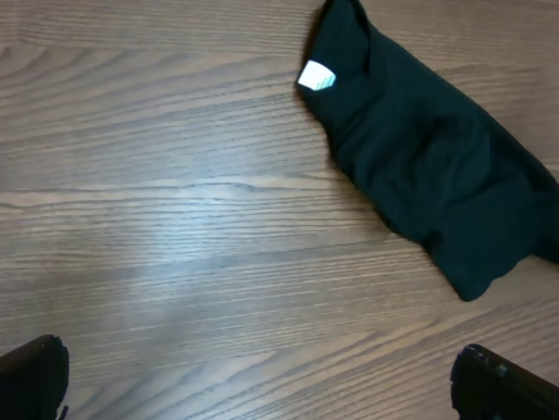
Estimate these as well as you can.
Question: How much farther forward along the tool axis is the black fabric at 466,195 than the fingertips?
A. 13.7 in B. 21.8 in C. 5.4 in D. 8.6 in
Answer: A

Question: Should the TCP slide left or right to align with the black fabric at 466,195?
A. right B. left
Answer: A

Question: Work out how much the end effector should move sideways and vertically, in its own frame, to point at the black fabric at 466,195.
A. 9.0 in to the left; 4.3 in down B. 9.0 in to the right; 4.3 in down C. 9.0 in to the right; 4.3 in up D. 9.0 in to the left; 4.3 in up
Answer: B

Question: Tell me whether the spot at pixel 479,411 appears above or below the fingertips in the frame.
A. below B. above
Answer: A

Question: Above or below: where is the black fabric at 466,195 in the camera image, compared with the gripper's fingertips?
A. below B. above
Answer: B

